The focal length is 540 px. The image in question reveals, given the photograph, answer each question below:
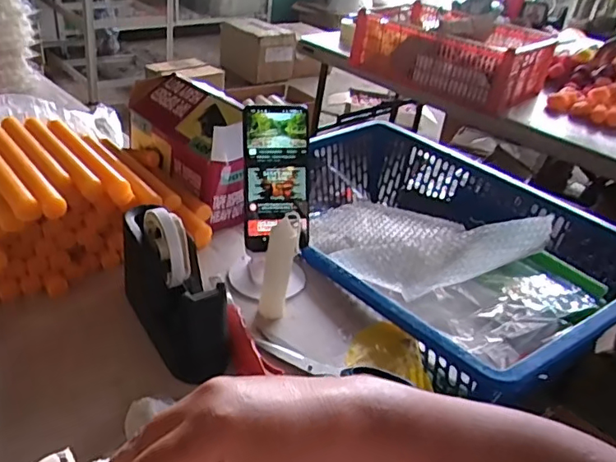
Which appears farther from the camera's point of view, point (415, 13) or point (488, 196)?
point (415, 13)

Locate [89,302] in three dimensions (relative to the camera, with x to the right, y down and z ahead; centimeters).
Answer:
(-24.9, 8.1, 60.5)

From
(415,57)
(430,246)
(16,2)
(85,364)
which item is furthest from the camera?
(415,57)

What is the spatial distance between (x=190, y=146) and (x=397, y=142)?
0.477m

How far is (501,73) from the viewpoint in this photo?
4.350 feet

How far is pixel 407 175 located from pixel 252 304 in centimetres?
54.9

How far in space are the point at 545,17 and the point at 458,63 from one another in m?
1.228

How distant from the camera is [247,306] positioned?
2.086 ft

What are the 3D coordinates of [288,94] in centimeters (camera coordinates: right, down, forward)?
(-10.0, -68.0, 271.6)

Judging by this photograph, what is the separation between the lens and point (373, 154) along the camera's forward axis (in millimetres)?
1108

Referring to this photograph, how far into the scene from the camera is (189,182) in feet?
2.446

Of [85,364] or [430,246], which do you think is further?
[430,246]

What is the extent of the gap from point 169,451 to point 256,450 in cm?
3.8

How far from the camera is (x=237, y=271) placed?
68.3 cm

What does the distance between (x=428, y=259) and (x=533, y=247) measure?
6.93 inches

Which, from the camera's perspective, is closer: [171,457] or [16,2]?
[171,457]

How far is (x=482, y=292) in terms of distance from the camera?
799mm

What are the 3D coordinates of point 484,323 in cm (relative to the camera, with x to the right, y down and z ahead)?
(23.2, 12.2, 73.2)

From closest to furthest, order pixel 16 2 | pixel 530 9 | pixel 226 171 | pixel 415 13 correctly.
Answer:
pixel 226 171, pixel 16 2, pixel 415 13, pixel 530 9

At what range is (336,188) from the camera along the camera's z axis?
1.088 meters

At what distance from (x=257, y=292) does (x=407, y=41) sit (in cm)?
105.4

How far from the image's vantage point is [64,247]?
620mm

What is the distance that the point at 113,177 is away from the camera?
0.574 m
